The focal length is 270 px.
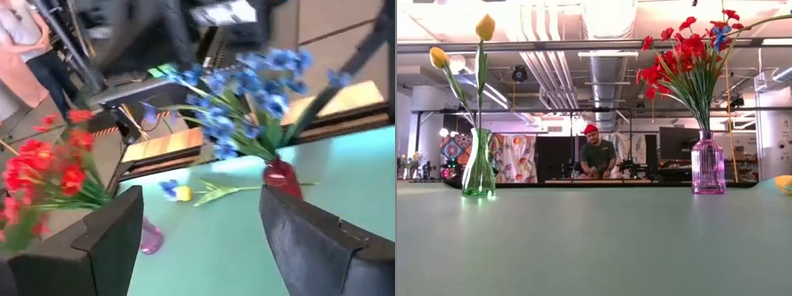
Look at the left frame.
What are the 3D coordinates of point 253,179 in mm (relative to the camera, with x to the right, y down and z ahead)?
(126, 72, 612)

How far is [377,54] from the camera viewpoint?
0.461m

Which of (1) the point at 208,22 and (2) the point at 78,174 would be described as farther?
(2) the point at 78,174

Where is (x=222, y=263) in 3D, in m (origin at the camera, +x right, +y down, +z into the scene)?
(0.045, 0.220, 0.508)

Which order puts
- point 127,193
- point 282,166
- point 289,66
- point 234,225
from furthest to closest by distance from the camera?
point 234,225, point 282,166, point 289,66, point 127,193

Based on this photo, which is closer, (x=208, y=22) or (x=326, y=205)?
(x=208, y=22)

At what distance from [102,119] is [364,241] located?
11.663 ft

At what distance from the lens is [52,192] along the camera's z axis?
1.405ft

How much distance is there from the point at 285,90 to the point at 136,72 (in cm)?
23.2

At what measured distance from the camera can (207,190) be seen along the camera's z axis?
64.3 cm

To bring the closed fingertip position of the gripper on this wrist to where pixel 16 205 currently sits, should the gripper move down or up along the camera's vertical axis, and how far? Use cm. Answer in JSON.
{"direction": "down", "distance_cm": 6.9}

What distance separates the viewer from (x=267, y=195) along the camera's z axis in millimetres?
102

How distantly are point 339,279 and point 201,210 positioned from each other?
564 millimetres

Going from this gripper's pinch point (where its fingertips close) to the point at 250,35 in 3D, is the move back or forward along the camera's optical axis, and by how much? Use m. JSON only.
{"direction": "forward", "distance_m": 0.086}

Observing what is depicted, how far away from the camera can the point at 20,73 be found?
4732 millimetres

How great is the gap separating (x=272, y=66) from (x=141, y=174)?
0.530 meters

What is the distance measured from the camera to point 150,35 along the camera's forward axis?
19.8 centimetres

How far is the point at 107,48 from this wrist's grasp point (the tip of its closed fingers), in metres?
0.129

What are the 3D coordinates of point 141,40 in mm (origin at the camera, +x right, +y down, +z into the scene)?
(-41, -79, 193)

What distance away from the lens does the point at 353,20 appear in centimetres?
239.9

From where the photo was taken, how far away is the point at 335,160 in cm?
56.1

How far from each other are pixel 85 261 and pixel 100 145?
3.035m

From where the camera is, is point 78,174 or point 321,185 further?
point 321,185

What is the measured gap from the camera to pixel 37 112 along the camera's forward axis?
4.701 meters

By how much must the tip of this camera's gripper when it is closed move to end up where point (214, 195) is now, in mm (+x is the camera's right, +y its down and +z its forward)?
(36, 90, 513)

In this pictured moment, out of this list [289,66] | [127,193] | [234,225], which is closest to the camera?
[127,193]

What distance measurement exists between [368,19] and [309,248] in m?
2.855
